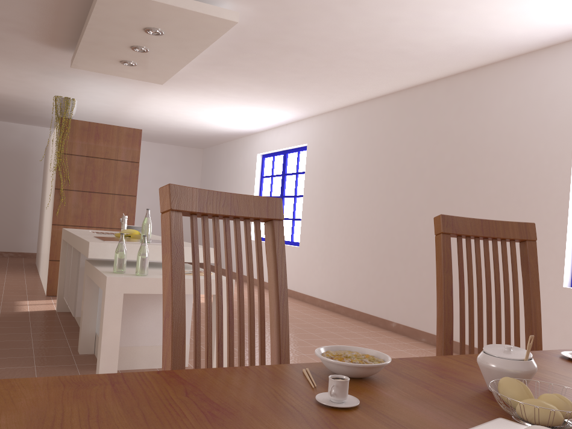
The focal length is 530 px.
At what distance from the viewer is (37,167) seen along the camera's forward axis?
10150 mm

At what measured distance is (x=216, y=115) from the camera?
7.72 meters

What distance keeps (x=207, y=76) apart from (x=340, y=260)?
8.58ft

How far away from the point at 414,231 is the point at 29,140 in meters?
7.93

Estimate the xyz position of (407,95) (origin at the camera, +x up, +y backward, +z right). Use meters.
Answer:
(1.23, -5.54, 1.25)

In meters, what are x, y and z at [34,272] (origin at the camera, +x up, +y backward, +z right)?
(-0.87, -7.95, -3.74)

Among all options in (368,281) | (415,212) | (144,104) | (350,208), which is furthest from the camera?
(144,104)

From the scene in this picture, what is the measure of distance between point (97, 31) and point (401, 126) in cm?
307

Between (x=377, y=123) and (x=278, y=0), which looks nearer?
(x=278, y=0)

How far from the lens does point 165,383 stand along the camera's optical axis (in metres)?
0.82

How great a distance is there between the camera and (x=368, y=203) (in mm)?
5990

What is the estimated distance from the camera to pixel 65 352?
367cm

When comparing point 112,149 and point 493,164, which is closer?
point 493,164

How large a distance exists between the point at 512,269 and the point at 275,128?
6.98 meters

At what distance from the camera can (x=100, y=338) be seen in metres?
2.90

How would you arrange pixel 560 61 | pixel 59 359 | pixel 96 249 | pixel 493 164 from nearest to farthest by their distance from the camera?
pixel 96 249 → pixel 59 359 → pixel 560 61 → pixel 493 164

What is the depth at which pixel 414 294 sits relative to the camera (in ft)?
17.0

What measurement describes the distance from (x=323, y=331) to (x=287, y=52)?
103 inches

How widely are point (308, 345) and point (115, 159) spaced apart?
3298 mm

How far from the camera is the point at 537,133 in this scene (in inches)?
161

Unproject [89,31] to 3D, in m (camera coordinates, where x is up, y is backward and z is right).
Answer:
(1.40, -4.10, -1.50)

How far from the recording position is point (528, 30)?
3785mm

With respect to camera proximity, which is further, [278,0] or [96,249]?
[278,0]
